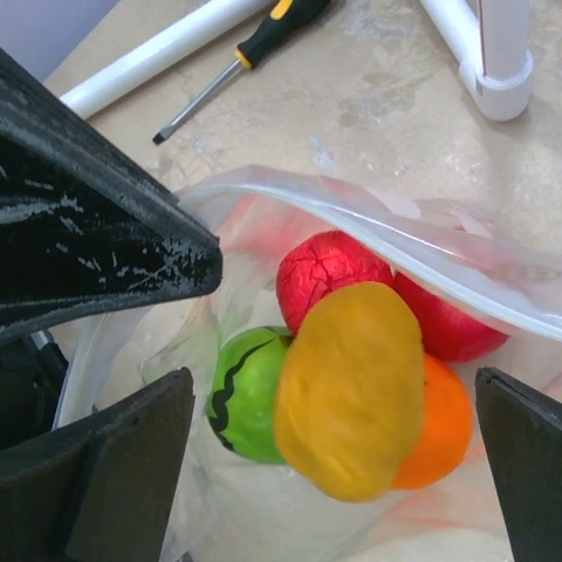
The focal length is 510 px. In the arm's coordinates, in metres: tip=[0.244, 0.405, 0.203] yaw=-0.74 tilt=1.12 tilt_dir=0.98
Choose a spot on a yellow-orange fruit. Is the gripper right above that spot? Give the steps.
Yellow-orange fruit: pixel (351, 388)
Spot straight below the gripper: (376, 393)
Gap right in the picture ≈ -0.010 m
Gap up in the picture ≈ 0.002 m
Picture right, in the arm's axes = (cos(yaw), sin(yaw)) = (cos(-0.74), sin(-0.74)) = (0.738, -0.674)
Picture up, in the arm's axes = (-sin(yaw), cos(yaw)) = (0.674, 0.738)
Move = gap right · picture right + gap up · picture up = -0.010 · (0.738, -0.674) + 0.002 · (0.674, 0.738) = (-0.006, 0.008) m
Goal = tip + move = (0.244, 0.405) + (-0.006, 0.008) = (0.238, 0.413) m
Distance to move = √((-0.006)² + 0.008²) = 0.010 m
Lined up (within 0.02 m)? 0.010 < 0.02, so yes
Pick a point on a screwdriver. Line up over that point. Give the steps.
Screwdriver: pixel (244, 52)
Spot straight below the gripper: (376, 393)
Gap right in the picture ≈ -0.125 m
Gap up in the picture ≈ 0.277 m
Picture right, in the arm's axes = (cos(yaw), sin(yaw)) = (cos(-0.74), sin(-0.74)) = (0.738, -0.674)
Picture up, in the arm's axes = (-sin(yaw), cos(yaw)) = (0.674, 0.738)
Move = gap right · picture right + gap up · picture up = -0.125 · (0.738, -0.674) + 0.277 · (0.674, 0.738) = (0.094, 0.289) m
Goal = tip + move = (0.244, 0.405) + (0.094, 0.289) = (0.338, 0.694) m
Distance to move = √(0.094² + 0.289²) = 0.304 m
Lined up already (within 0.02 m)? 0.304 ≥ 0.02, so no
